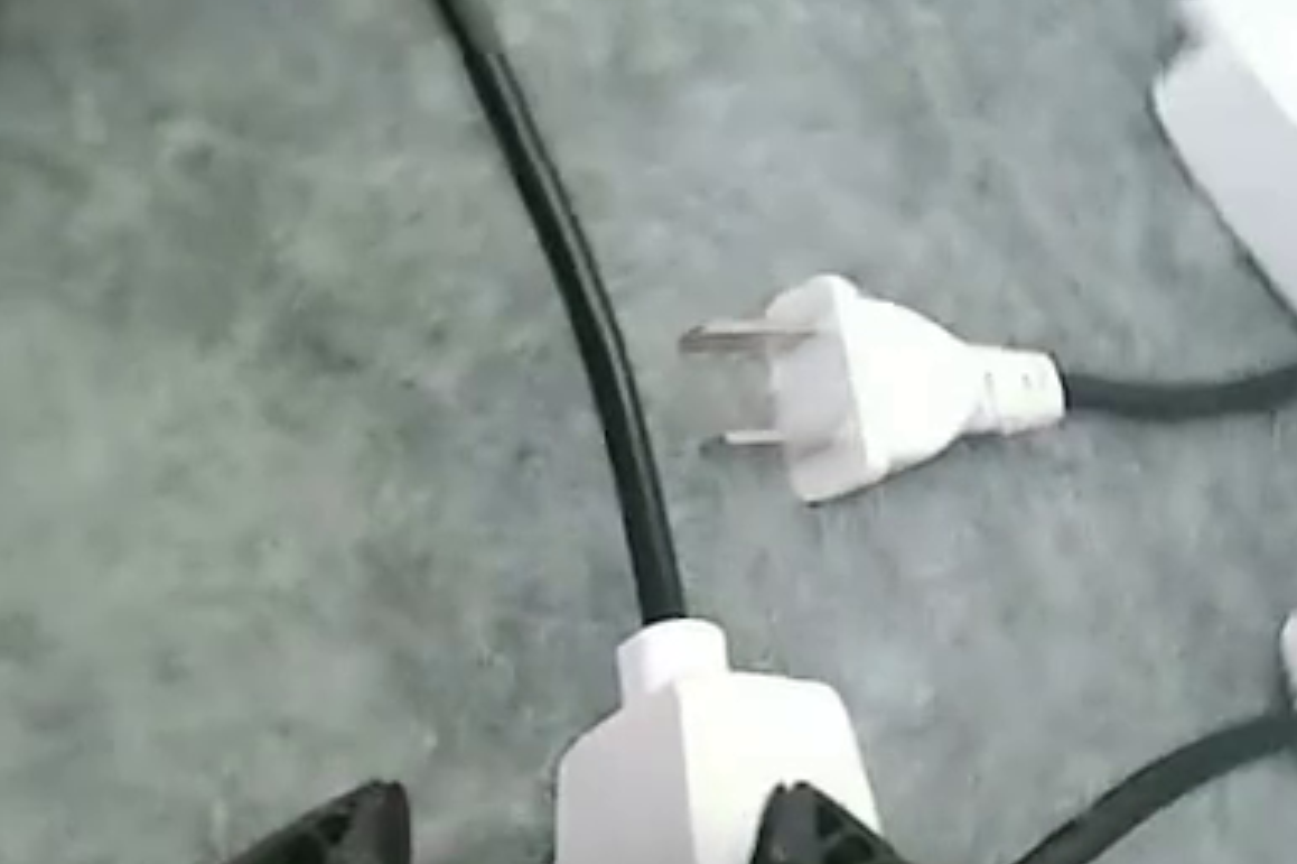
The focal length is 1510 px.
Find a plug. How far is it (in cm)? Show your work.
Position in the image: (878, 388)
Edges: (843, 279), (908, 466)
Apparent span = √((908 − 843)² + (466 − 279)²) = 198 px
Physical span ≈ 2.2 cm
Distance = focal length × physical span / apparent span = 1510 × 2.2 / 198 = 16.8 cm
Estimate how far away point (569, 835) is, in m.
0.148
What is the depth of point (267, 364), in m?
0.146
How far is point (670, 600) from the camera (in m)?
0.158
